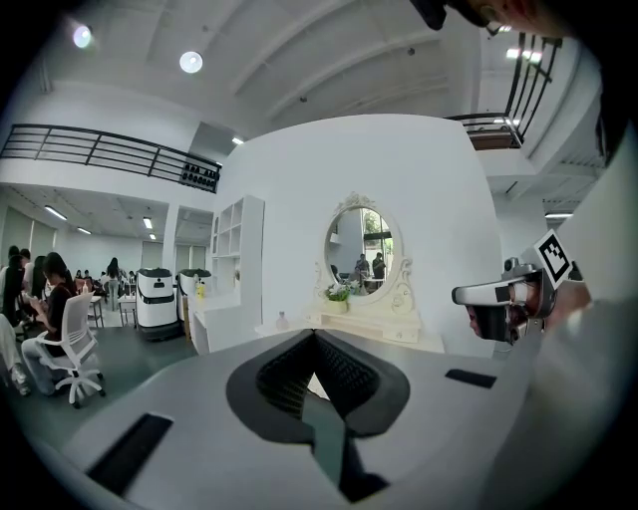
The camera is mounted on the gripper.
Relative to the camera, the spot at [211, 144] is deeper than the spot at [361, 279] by 2.8 m.
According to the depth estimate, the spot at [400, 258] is 0.8 m from the camera.
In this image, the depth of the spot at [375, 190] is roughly 0.9 m.
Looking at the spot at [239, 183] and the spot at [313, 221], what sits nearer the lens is the spot at [313, 221].
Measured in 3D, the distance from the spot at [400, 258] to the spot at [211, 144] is 6.2 m.
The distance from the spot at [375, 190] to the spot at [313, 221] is 0.5 m.
